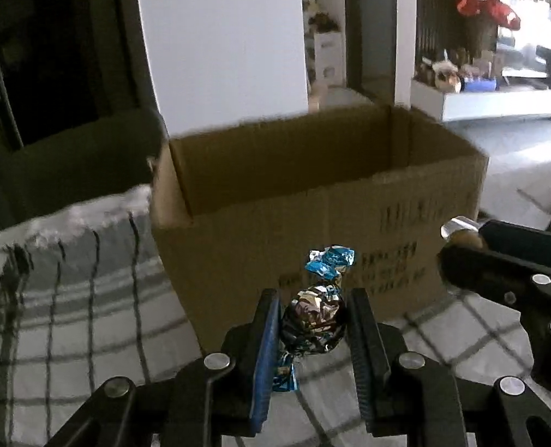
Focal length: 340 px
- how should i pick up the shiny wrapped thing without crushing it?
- gently, with a light squeeze
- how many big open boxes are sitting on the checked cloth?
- just one
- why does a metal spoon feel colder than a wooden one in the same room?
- metal conducts heat away from your hand faster than wood does.
- Does the camera see the open cardboard box at pixel column 317, row 225 from a shorter distance than the surface at column 496, row 41? Reply YES or NO.
- YES
- Which is at a greater distance from the camera, the surface at column 210, row 319 or the surface at column 444, row 46?
- The surface at column 444, row 46
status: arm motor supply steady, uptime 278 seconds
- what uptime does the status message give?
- the uptime is 278 seconds.
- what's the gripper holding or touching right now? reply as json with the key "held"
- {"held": "shiny blue and brown wrapped candy"}
